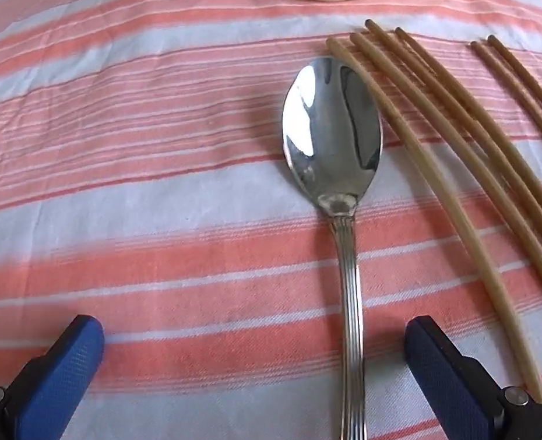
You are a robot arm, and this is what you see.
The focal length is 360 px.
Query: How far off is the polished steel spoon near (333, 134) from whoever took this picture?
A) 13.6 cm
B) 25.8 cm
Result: A
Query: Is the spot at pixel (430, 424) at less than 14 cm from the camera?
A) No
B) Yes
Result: B
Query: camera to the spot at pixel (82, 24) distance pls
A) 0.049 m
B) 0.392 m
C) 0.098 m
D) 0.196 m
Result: D
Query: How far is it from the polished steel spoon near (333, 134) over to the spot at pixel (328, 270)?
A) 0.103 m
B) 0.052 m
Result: B
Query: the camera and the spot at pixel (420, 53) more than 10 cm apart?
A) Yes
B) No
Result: A
